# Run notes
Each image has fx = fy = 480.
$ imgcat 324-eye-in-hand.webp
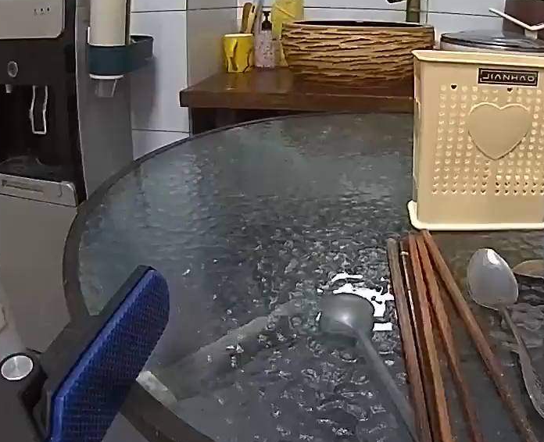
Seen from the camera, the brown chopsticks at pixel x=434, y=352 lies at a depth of 26.8 cm.
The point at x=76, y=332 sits 9.4 cm from the camera.
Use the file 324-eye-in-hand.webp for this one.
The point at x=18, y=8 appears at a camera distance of 82.8 cm.
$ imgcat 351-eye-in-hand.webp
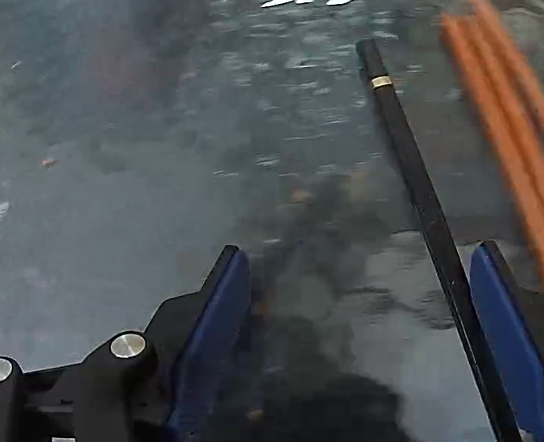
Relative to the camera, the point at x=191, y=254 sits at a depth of 14.5 cm.
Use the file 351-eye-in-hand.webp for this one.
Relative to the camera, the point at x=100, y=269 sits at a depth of 14.6 cm.
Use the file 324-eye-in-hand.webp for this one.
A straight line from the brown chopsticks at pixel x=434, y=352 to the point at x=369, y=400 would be 5.1 cm long.
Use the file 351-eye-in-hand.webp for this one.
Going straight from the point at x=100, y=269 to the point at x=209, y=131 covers 6.0 cm.
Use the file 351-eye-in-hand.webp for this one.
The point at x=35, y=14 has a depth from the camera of 20.6 cm.
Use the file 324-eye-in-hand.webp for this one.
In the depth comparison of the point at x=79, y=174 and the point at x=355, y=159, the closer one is the point at x=355, y=159.
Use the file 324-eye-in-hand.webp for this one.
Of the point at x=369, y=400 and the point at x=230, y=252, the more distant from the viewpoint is the point at x=230, y=252.
